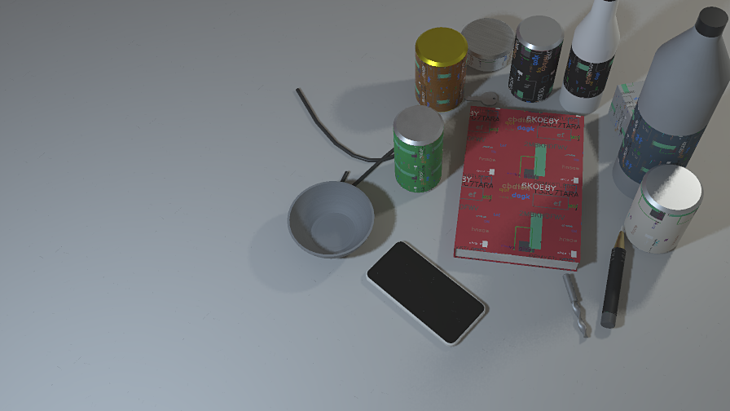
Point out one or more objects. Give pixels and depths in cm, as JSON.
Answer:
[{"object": "marker", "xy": [613, 283], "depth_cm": 103.7}, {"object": "can", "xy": [489, 44], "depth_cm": 123.3}]

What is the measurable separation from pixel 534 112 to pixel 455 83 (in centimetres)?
12.1

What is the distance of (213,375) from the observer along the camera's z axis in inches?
40.18

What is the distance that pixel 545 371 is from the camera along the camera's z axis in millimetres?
1000

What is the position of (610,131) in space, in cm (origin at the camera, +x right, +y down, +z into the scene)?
(35.7, -10.7, 118.1)

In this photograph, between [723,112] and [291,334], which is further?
[723,112]

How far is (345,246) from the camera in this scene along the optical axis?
1.101m

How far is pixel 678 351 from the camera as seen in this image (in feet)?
3.295

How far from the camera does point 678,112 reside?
3.113ft

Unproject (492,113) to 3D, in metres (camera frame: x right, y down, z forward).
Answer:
(0.184, -0.133, 1.176)

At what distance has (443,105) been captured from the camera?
1.197m

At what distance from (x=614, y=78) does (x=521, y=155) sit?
0.726 feet

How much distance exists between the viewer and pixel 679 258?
1.070 metres

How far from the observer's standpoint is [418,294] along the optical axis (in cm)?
105.4

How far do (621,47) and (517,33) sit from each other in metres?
0.227

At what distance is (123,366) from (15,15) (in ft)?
2.242

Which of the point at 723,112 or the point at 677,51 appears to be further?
the point at 723,112

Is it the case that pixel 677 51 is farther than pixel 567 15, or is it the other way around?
pixel 567 15
